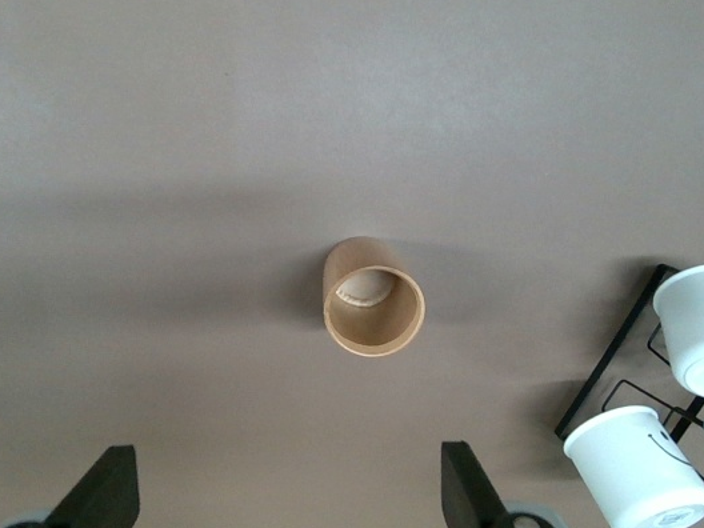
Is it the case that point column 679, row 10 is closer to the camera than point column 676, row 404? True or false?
True.
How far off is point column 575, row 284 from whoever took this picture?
560 millimeters.
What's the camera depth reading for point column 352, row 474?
602 millimeters.
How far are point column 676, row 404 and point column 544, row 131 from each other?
347 millimeters.
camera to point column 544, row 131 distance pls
518 millimeters.
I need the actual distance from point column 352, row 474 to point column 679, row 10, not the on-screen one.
584 millimeters.
